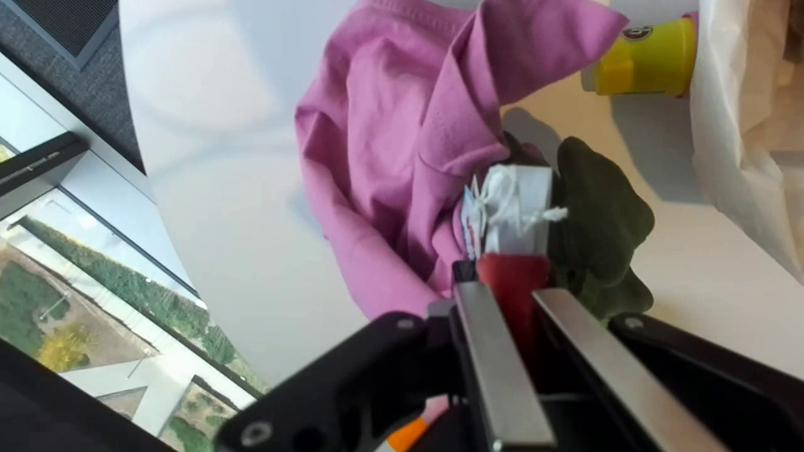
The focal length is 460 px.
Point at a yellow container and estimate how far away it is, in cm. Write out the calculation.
Pixel: (654, 60)
Edge pixels: (639, 26), (639, 93)
Span in pixels = 93 - 26 = 67 px
Actual span ~ 3.9 cm
Depth = focal length * actual span / span in pixels = 460 * 3.9 / 67 = 26.8 cm
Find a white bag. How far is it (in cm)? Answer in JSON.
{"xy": [742, 126], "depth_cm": 21.1}
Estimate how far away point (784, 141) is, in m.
0.266
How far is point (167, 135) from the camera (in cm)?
36.9
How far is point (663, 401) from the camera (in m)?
0.083
